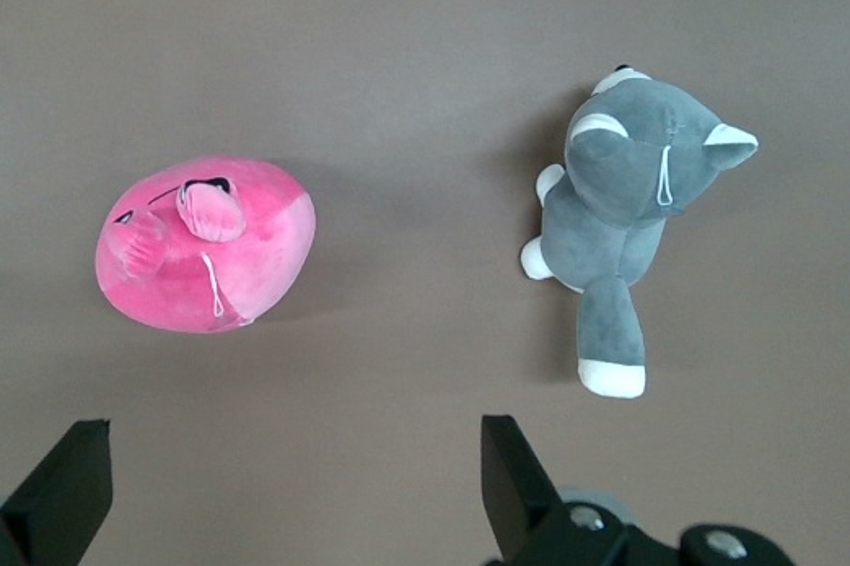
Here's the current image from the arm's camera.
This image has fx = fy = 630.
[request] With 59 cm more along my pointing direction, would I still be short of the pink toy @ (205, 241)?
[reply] nope
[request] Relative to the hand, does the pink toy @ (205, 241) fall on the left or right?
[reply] left
